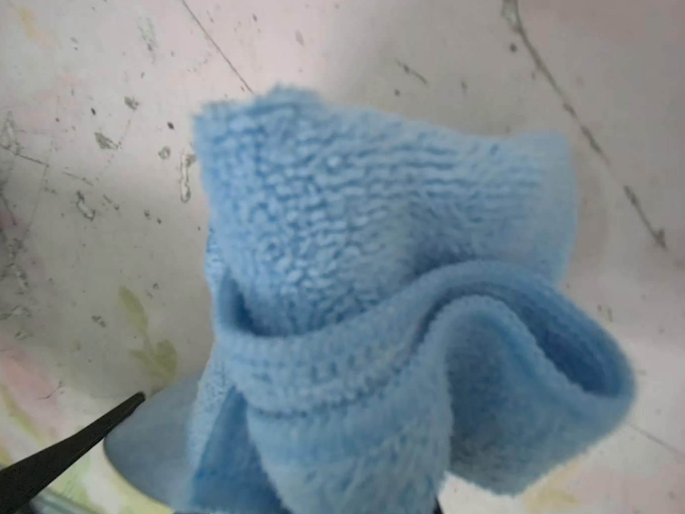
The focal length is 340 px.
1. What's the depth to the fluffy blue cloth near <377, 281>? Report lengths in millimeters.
61 millimeters
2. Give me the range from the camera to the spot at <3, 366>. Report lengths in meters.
0.266 meters
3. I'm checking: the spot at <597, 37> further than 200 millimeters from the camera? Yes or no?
no
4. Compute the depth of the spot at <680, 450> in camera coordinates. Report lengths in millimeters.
108 millimeters
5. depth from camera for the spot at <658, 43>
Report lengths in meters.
0.077 meters
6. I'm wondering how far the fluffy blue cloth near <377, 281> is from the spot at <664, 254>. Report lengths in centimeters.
9.3 centimeters
